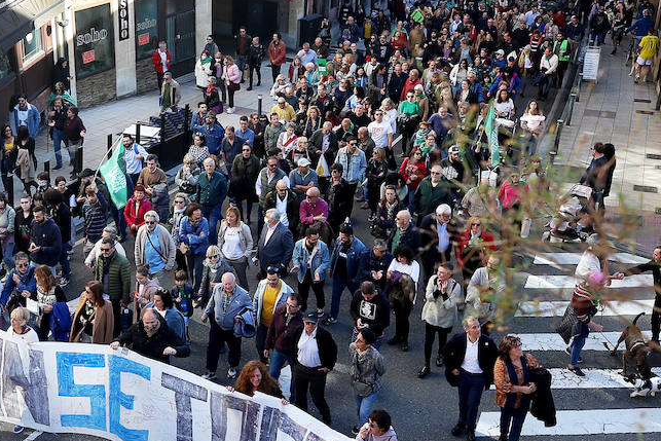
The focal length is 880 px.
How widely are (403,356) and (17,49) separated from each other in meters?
13.9

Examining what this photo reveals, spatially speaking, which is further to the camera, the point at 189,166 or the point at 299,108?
the point at 299,108

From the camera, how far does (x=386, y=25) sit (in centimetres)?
3212

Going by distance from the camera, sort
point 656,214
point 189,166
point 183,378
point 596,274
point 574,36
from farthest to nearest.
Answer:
1. point 574,36
2. point 656,214
3. point 189,166
4. point 596,274
5. point 183,378

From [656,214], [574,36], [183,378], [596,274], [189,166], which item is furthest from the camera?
[574,36]

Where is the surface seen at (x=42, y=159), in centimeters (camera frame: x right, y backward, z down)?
(-713, -2104, -149)

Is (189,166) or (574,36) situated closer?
(189,166)

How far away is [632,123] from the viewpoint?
25119 millimetres

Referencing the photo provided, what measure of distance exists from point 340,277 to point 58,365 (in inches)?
181

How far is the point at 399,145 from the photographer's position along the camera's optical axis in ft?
71.0

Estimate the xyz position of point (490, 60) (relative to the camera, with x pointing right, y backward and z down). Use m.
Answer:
(4.29, -24.84, -4.40)

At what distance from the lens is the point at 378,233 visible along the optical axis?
14198mm

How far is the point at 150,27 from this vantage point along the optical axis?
27.7 m

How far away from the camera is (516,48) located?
2739 cm

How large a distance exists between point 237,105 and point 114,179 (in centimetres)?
1202

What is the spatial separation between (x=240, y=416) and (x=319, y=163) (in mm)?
7344

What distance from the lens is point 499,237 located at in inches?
178

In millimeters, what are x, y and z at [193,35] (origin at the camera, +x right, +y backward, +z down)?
(-4788, -30355, -6517)

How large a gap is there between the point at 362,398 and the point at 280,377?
1.17m

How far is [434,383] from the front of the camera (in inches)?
495

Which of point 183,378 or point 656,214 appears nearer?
point 183,378

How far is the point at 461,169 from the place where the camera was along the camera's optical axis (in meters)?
15.8

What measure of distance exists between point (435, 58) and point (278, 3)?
1106 centimetres
